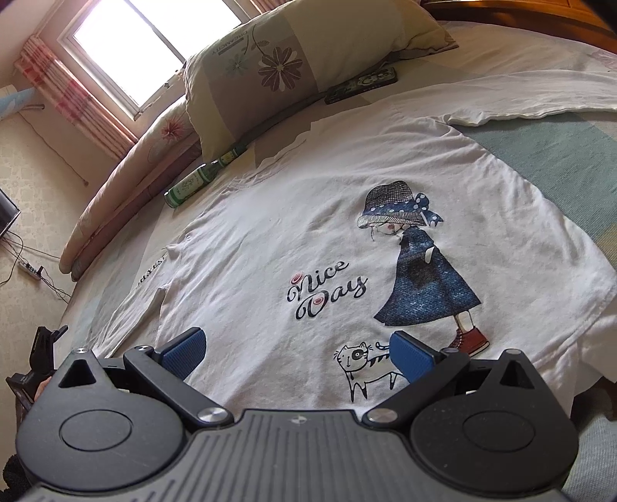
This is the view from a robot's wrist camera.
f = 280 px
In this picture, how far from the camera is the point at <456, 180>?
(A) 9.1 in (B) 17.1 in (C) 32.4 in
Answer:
A
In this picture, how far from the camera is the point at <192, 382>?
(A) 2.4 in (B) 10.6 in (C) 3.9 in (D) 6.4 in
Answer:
B
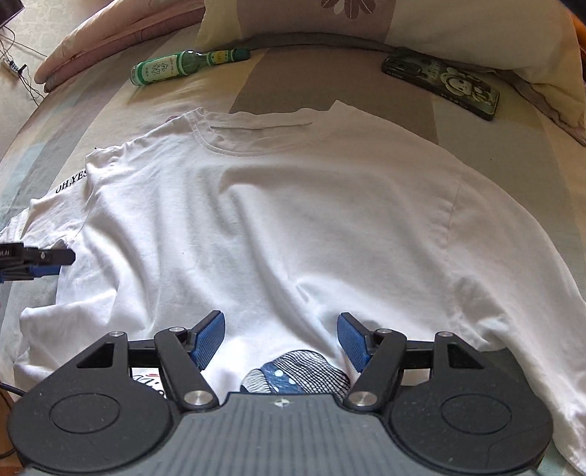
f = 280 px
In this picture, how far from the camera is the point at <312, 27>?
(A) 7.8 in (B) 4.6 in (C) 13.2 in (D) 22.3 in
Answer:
C
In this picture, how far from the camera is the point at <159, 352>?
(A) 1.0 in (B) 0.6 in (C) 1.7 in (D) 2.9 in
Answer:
D
